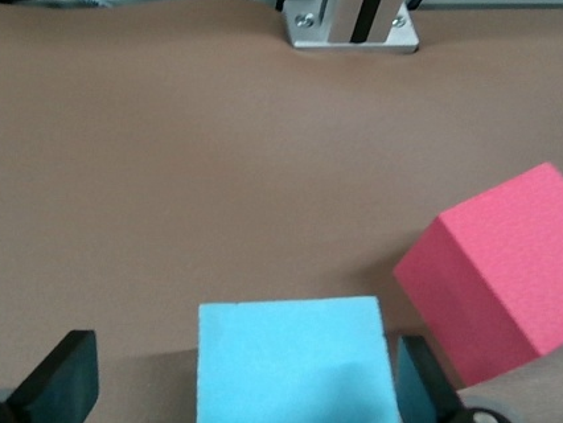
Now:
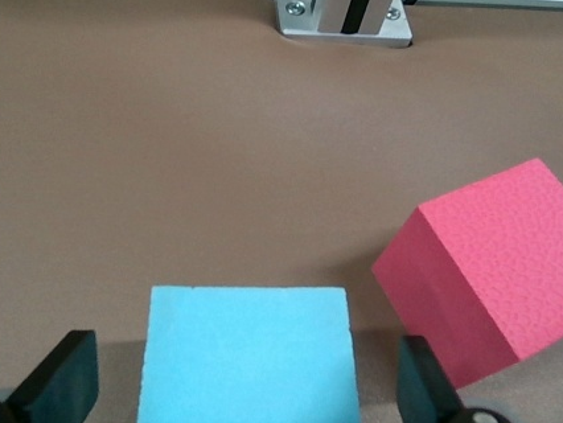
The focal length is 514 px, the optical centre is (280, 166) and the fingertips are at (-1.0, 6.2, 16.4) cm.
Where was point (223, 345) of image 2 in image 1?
[268, 355]
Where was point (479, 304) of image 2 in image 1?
[499, 305]
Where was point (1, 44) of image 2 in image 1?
[24, 70]
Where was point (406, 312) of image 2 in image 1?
[428, 312]
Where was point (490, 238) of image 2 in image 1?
[508, 242]
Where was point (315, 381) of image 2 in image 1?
[354, 385]
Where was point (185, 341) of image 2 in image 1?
[234, 354]
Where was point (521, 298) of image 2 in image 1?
[539, 297]
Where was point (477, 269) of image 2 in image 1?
[497, 272]
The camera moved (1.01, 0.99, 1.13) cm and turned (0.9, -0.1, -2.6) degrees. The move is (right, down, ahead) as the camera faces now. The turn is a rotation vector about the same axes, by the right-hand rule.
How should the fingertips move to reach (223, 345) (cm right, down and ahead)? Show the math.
Match in image 1: (268, 355)
Lens distortion: small
With the camera's turn undone = (268, 355) rotated by (-0.9, 0.1, 2.6) degrees = (260, 363)
Parallax in x = 260 - 223 = 37 px
Pixels from centre = 260 - 280 = -20 px
Depth = (focal length × move right - pixels from centre × move ahead) / parallax = (514 × 1.01 - (-20) × 1.13) / 37 = (519.14 - (-22.6)) / 37 = 541.74 / 37 = 14.6 cm
Right of the camera = (x - centre x) × depth / focal length = (223 - 280) × 14.6 / 514 = -1.6 cm
Down from the camera = (y - centre y) × depth / focal length = (345 - 166) × 14.6 / 514 = 5.1 cm
From the fingertips = (right, down, depth) - fingertips = (-1.6, 5.1, 14.6) - (-1.0, 6.2, 16.4) = (-0.6, -1.1, -1.8) cm
Between the fingers? maybe
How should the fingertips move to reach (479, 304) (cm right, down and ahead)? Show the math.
Match in image 1: (499, 305)
Lens distortion: small
With the camera's turn undone = (499, 305) rotated by (-0.9, 0.1, 2.6) degrees = (494, 324)
Parallax in y = 324 - 304 = 20 px
Pixels from centre = 324 - 166 = 158 px
Depth = (focal length × move down - pixels from centre × move ahead) / parallax = (514 × 0.99 - 158 × 1.13) / 20 = (508.86 - 178.54) / 20 = 330.32 / 20 = 16.5 cm
Right of the camera = (x - centre x) × depth / focal length = (479 - 280) × 16.5 / 514 = 6.4 cm
Down from the camera = (y - centre y) × depth / focal length = (304 - 166) × 16.5 / 514 = 4.4 cm
From the fingertips = (right, down, depth) - fingertips = (6.4, 4.4, 16.5) - (-1.0, 6.2, 16.4) = (7.4, -1.8, 0.1) cm
Between the fingers? no
